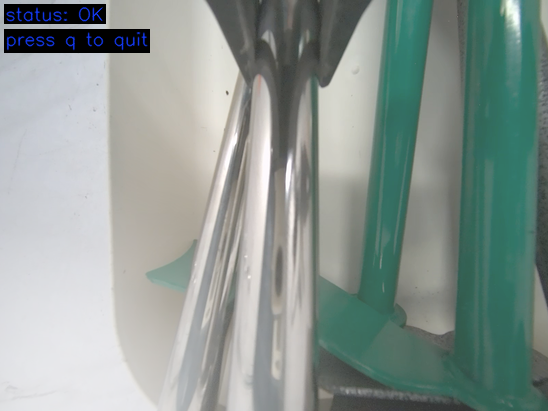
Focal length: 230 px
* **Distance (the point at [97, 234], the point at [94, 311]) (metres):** 0.07
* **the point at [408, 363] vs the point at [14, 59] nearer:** point at [408, 363]
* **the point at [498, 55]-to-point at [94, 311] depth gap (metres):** 0.14
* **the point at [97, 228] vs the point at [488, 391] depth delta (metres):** 0.14
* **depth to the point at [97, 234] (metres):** 0.22
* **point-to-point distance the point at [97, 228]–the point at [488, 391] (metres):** 0.28
